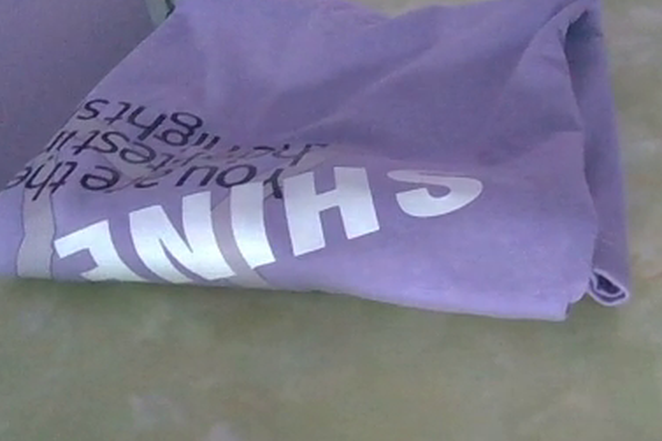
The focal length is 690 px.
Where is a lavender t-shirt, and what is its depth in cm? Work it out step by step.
Location: (355, 132)
Endpoints: (42, 147), (618, 153)
Size in pixels = √((618 − 42)² + (153 − 147)²) = 576 px
True size ≈ 21.7 cm
Distance = focal length × true size / size in pixels = 690 × 21.7 / 576 = 26.0 cm
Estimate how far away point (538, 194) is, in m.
0.205
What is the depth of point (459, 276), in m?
0.201
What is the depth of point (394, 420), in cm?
19.9
